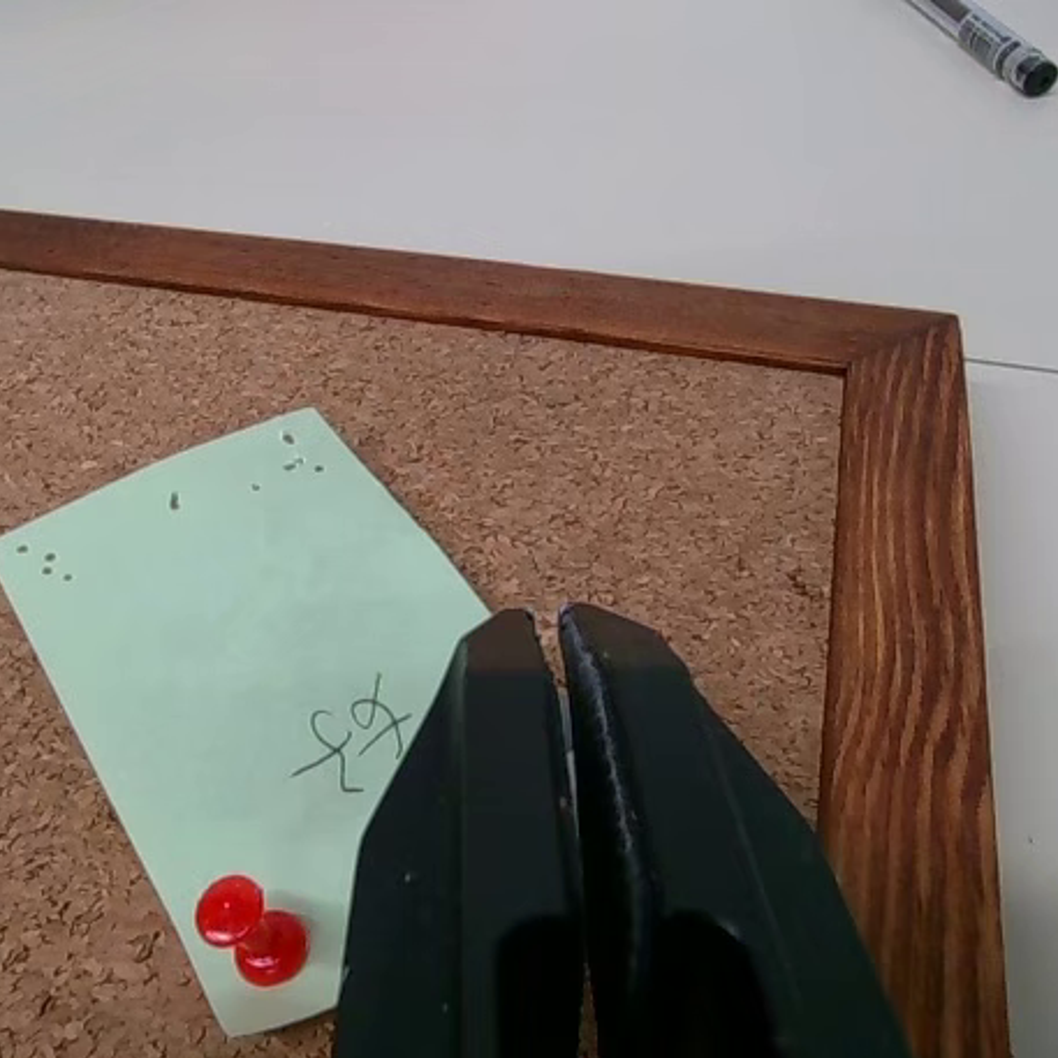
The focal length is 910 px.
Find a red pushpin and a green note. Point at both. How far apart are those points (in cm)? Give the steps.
Red pushpin: pixel (269, 938), depth ≈ 9.3 cm
Green note: pixel (244, 623), depth ≈ 12.1 cm
Difference in the image plane ≈ 3.2 cm
Depth difference = 12.1 − 9.3 = 2.8 cm
Distance = √(difference in the image plane² + depth difference²) = √(3.2² + 2.8²) = 4.3 cm
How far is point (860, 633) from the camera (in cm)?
11.4
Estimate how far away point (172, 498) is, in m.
0.139
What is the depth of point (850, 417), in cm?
13.9
